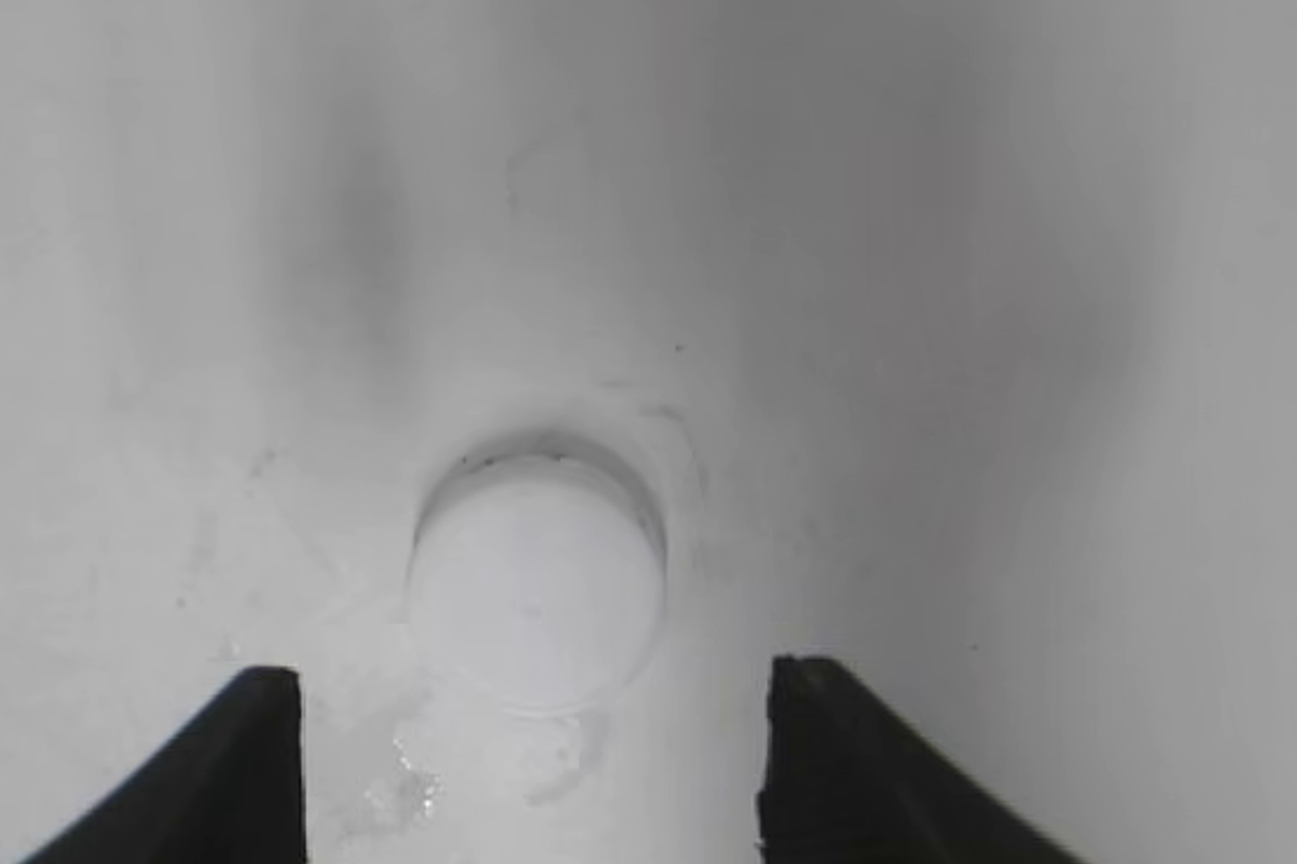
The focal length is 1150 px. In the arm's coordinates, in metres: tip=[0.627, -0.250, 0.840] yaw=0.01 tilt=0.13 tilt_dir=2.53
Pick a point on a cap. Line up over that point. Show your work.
Cap: pixel (537, 575)
Where the gripper would land: (567, 570)
Error right in the image ≈ -0.004 m
Error up in the image ≈ -0.001 m
Image right, in the arm's axes = (cos(yaw), sin(yaw)) = (cos(0.01), sin(0.01)) = (1.000, 0.010)
Image up, in the arm's axes = (-sin(yaw), cos(yaw)) = (-0.010, 1.000)
Move = error right · image right + error up · image up = -0.004 · (1.000, 0.010) + (-0.001) · (-0.010, 1.000) = (-0.004, -0.001) m
Goal = tip + move = (0.627, -0.250) + (-0.004, -0.001) = (0.623, -0.251) m
Distance to move = √((-0.004)² + (-0.001)²) = 0.004 m
Lined up before moving (within 0.02 m)? 0.004 < 0.02, so yes
